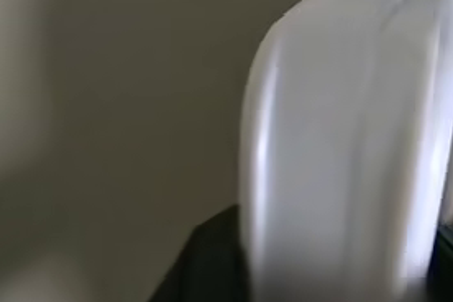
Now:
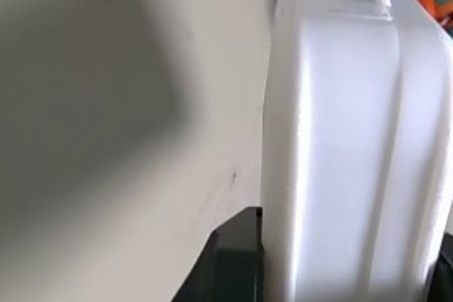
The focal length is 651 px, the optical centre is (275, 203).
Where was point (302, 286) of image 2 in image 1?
moved
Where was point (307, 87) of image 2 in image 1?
moved
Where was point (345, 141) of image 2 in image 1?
moved
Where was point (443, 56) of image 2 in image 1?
moved
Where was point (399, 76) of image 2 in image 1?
moved
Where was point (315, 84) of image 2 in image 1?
moved
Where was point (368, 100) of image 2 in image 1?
moved
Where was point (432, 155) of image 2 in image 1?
moved
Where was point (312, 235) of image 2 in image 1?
moved
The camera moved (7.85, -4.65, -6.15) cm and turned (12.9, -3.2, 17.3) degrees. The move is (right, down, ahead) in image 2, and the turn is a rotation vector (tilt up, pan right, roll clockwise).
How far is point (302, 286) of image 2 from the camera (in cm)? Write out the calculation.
In image 1: it moved, so can't triangulate
Depth ≈ 10.7 cm
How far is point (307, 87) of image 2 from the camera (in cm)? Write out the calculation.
In image 1: it moved, so can't triangulate
Depth ≈ 9.2 cm
